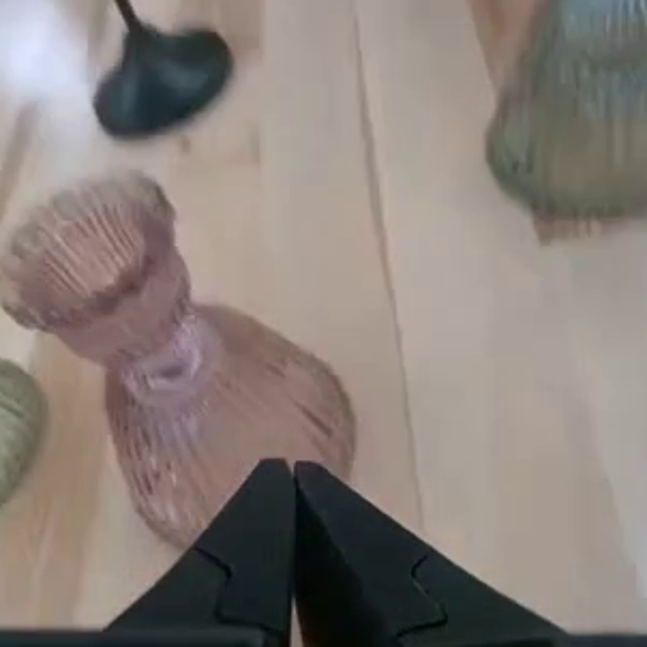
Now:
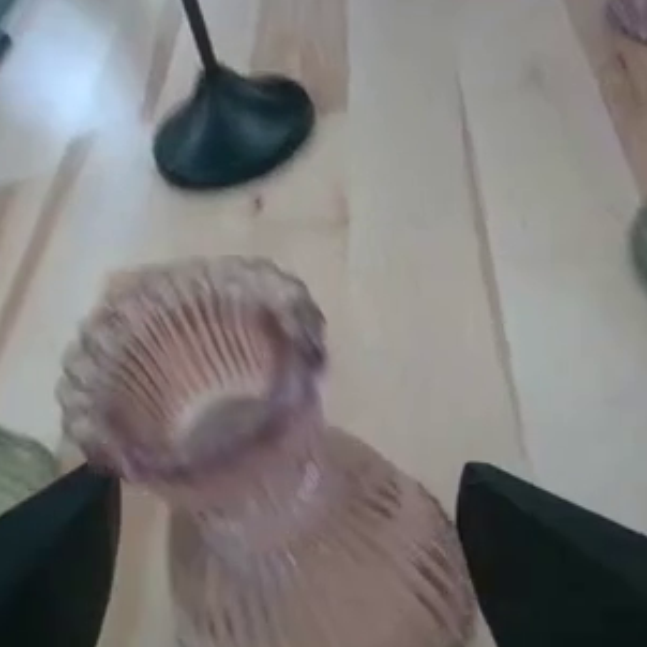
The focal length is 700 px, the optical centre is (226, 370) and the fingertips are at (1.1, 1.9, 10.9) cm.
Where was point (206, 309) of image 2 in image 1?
[100, 214]
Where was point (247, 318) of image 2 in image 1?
[127, 216]
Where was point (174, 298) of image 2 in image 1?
[77, 210]
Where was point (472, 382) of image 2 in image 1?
[358, 274]
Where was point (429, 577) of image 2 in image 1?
[318, 424]
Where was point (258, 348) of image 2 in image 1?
[136, 237]
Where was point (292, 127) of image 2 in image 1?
[212, 72]
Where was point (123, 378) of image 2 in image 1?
[45, 270]
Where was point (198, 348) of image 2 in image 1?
[98, 244]
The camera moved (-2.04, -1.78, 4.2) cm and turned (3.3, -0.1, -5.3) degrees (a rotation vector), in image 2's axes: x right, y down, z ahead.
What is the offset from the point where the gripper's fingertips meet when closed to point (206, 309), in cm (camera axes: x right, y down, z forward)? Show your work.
Match in image 1: (100, 214)
Lens distortion: small
Without the rotation = (100, 214) rotated by (-3.3, 0.1, 5.3) degrees = (116, 245)
Shift in x = 116 − 206 = -90 px
Pixels from centre = 116 − 226 = -110 px
Depth = (focal length × move right − pixels from centre × move ahead) ÷ shift = (700 × (-2.04) − (-110) × 4.2) ÷ (-90) = (-1428 − (-462)) ÷ (-90) = -966 ÷ (-90) = 10.7 cm
Right of the camera = (x − centre x) × depth ÷ focal length = (206 − 226) × 10.7 ÷ 700 = -0.3 cm
Down from the camera = (y − centre y) × depth ÷ focal length = (309 − 370) × 10.7 ÷ 700 = -0.9 cm
Offset = (right, down, depth) − fingertips = (-0.3, -0.9, 10.7) − (1.1, 1.9, 10.9) = (-1.4, -2.8, -0.2) cm
Would closing now pinch that exact spot? no
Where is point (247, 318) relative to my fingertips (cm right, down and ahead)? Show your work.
Match in image 1: (127, 216)
Lens distortion: small
Without the rotation = (127, 216) rotated by (-3.3, 0.1, 5.3) degrees = (142, 249)
Shift in x = 142 − 247 = -105 px
Pixels from centre = 142 − 226 = -84 px
Depth = (focal length × move right − pixels from centre × move ahead) ÷ shift = (700 × (-2.04) − (-84) × 4.2) ÷ (-105) = (-1428 − (-352.8)) ÷ (-105) = -1075.2 ÷ (-105) = 10.2 cm
Right of the camera = (x − centre x) × depth ÷ focal length = (247 − 226) × 10.2 ÷ 700 = 0.3 cm
Down from the camera = (y − centre y) × depth ÷ focal length = (318 − 370) × 10.2 ÷ 700 = -0.8 cm
Offset = (right, down, depth) − fingertips = (0.3, -0.8, 10.2) − (1.1, 1.9, 10.9) = (-0.8, -2.7, -0.7) cm
Would closing now pinch that exact spot? no
